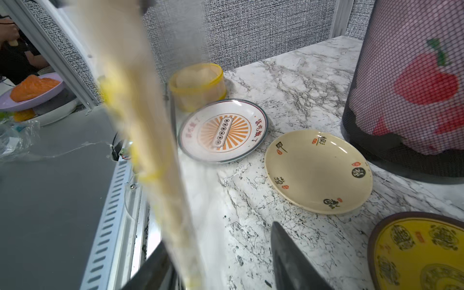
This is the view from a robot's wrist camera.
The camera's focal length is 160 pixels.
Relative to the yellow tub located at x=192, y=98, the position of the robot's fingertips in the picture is lower.
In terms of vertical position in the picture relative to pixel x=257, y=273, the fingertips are further up.
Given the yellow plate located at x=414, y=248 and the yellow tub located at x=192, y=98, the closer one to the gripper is the yellow plate.
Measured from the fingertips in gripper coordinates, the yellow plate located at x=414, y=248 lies 211 mm right, 95 mm down and 52 mm forward.
